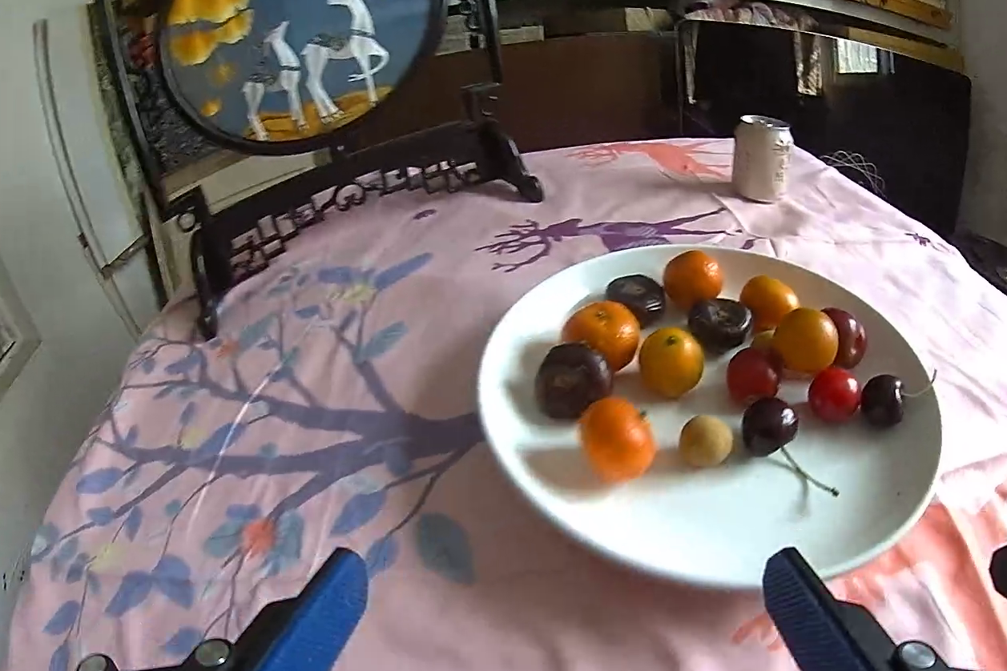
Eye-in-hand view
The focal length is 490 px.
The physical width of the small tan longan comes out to 2.7 cm.
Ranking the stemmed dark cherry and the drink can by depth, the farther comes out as the drink can.
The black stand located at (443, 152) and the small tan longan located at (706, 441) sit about 44.9 cm from each other.
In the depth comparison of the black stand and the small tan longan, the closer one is the small tan longan.
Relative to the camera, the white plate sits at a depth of 20.4 cm.
